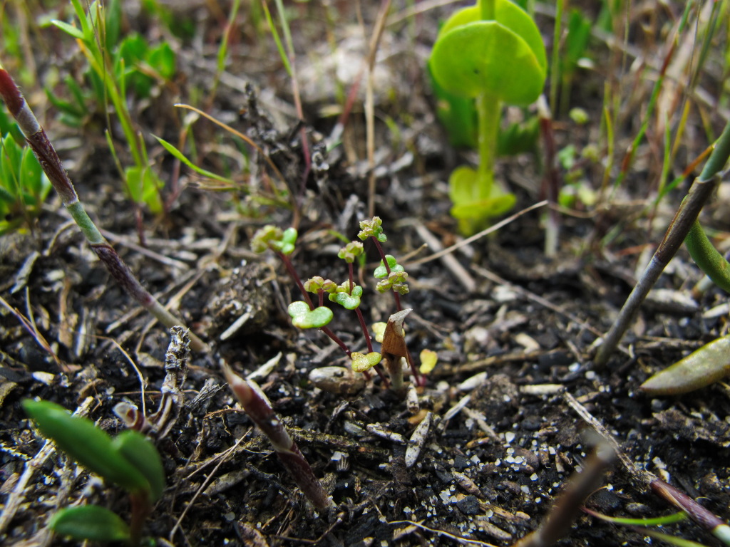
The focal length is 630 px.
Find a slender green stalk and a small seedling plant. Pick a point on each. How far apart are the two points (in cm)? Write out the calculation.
Slender green stalk: at (487, 142), depth: about 12.5 cm
Small seedling plant: at (348, 298), depth: about 8.8 cm
Gap in the image plane: about 4.0 cm
Depth gap = 12.5 - 8.8 = 3.7 cm
Distance = sqrt(gap in the image plane^2 + depth gap^2) = sqrt(4.0^2 + 3.7^2) = 5.4 cm
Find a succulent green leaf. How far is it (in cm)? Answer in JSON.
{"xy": [85, 444], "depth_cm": 7.0}
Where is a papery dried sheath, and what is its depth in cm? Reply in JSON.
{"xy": [277, 438], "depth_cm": 8.1}
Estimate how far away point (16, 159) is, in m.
0.106
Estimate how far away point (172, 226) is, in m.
0.130
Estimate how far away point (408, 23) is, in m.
0.173
